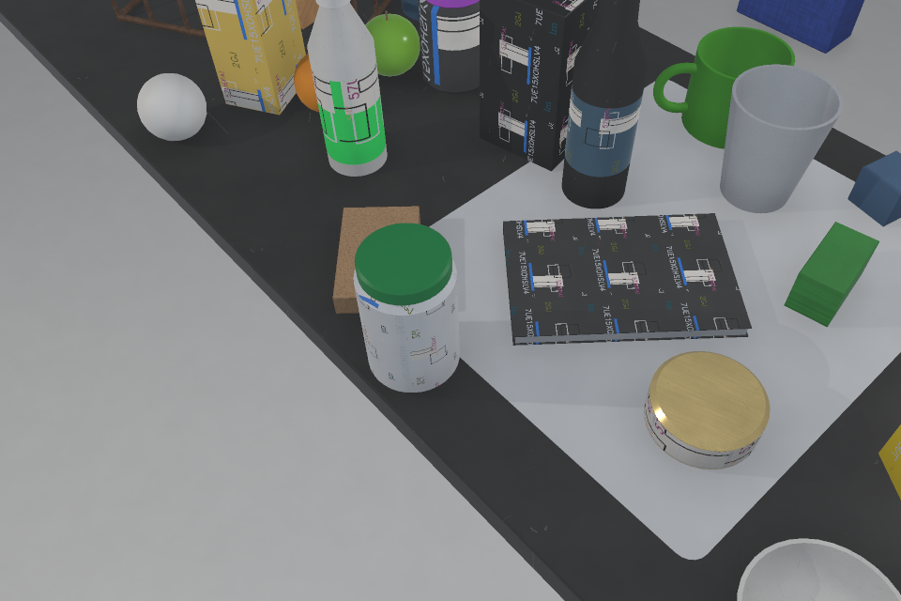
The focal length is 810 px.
The distance from the jar seen at (408, 306) to the cup seen at (771, 148) is 0.348 m.
The jar seen at (408, 306) sits 0.554 m from the camera.
Of point (711, 437) and the mug seen at (714, 85), the camera is farther from the mug seen at (714, 85).
The distance between the camera and the box seen at (831, 273) comes out to 0.645 m.
Along the camera's viewing axis, the cup seen at (771, 148) is 0.679 m out.
The distance from the camera to point (706, 82) is 0.769 m.
